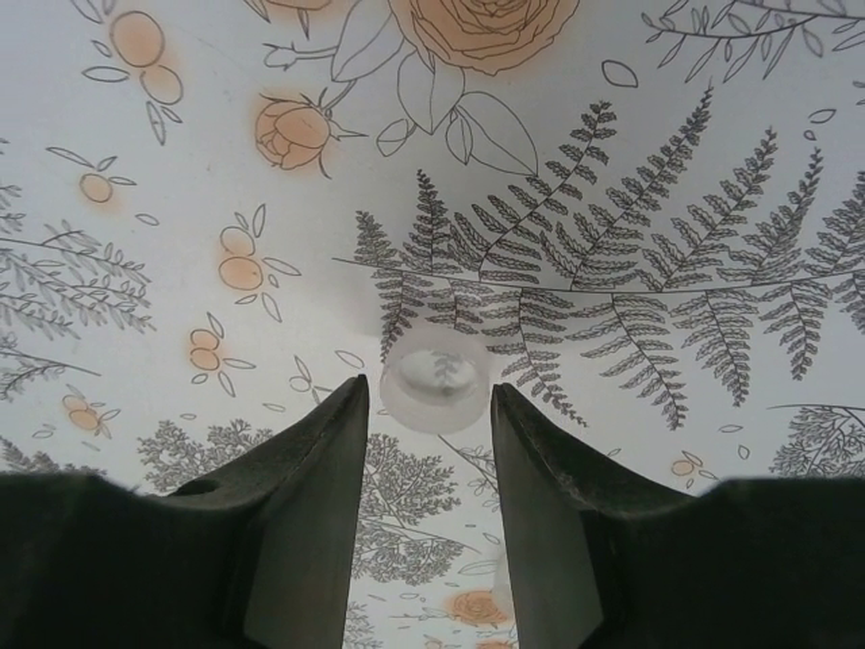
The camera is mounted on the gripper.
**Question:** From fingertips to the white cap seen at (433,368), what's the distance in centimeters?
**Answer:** Roughly 1.7 centimeters.

